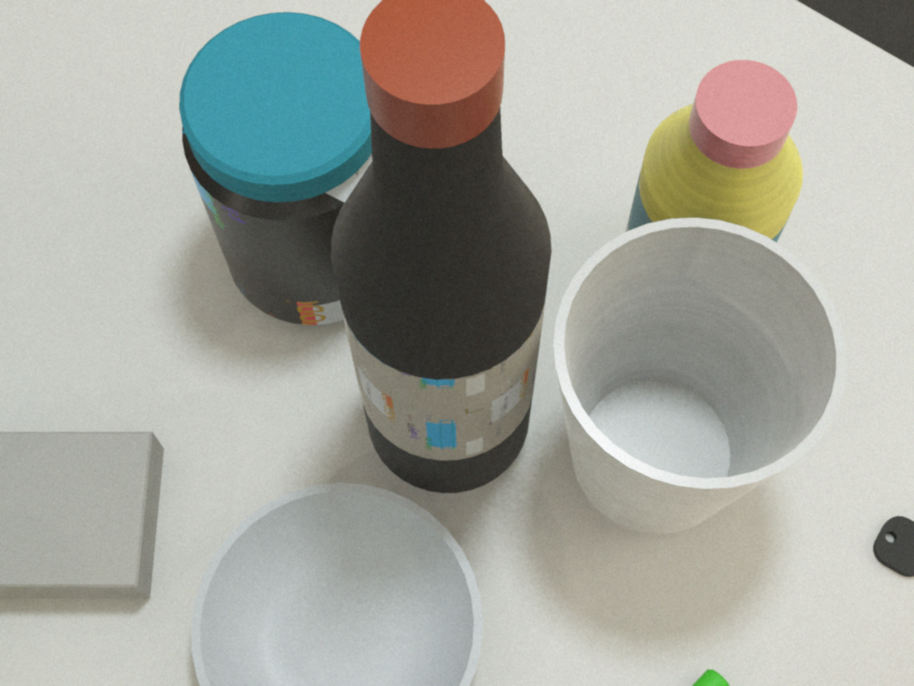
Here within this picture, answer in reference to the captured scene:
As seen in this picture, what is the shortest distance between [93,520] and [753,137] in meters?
0.252

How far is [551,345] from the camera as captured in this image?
49.3 cm

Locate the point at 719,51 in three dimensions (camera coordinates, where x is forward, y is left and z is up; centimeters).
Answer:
(54.2, -10.9, 12.1)

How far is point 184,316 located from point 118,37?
133mm

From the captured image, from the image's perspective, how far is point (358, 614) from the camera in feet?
1.478

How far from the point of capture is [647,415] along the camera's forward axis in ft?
1.566

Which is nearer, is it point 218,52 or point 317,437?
point 218,52

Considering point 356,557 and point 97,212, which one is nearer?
point 356,557

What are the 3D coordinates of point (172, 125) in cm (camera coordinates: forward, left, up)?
(53.1, 11.6, 8.8)

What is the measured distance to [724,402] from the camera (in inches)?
18.41

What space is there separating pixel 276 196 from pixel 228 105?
0.106 ft

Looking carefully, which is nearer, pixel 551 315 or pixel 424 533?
pixel 424 533

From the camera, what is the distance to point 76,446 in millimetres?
457

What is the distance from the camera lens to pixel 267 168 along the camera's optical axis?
1.302ft

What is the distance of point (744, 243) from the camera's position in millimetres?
398

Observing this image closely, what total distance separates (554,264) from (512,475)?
0.283 feet

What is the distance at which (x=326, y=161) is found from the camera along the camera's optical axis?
0.398m
